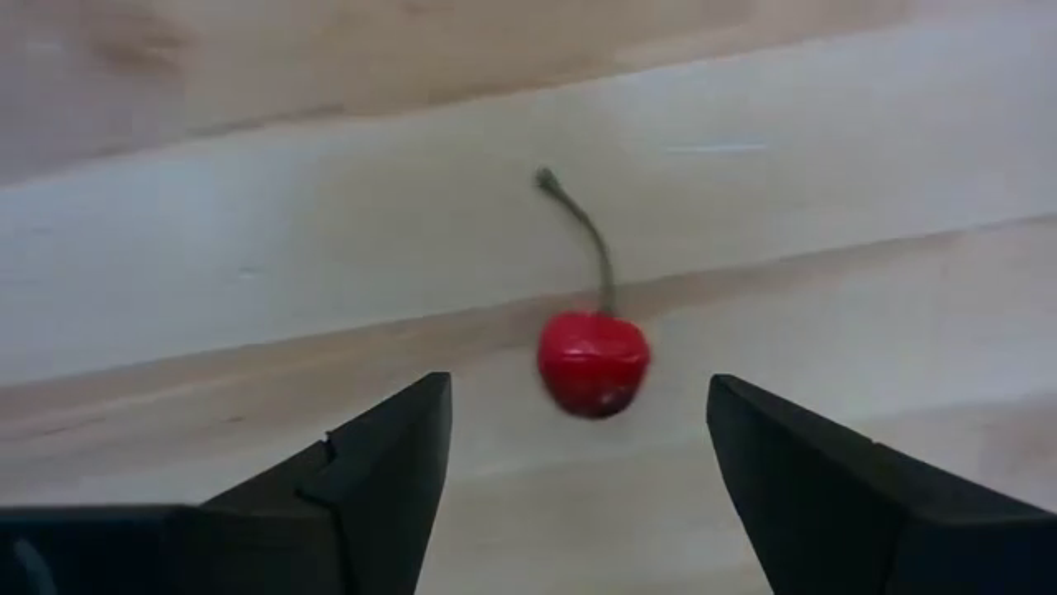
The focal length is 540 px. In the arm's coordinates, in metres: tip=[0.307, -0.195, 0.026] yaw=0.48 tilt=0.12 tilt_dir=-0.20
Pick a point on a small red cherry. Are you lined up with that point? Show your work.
Small red cherry: at (593, 362)
Going straight down, the gripper lands at: (573, 366)
Gap right in the picture ≈ 0.004 m
Gap up in the picture ≈ 0.001 m
Picture right, in the arm's axes = (cos(yaw), sin(yaw)) = (cos(0.48), sin(0.48)) = (0.887, 0.462)
Picture up, in the arm's axes = (-sin(yaw), cos(yaw)) = (-0.462, 0.887)
Move = gap right × picture right + gap up × picture up = 0.004 × (0.887, 0.462) + 0.001 × (-0.462, 0.887) = (0.003, 0.003) m
Target = tip + move = (0.307, -0.195) + (0.003, 0.003) = (0.310, -0.192) m
Distance to move = √(0.003² + 0.003²) = 0.004 m
Lined up (within 0.02 m)? 0.004 < 0.02, so yes
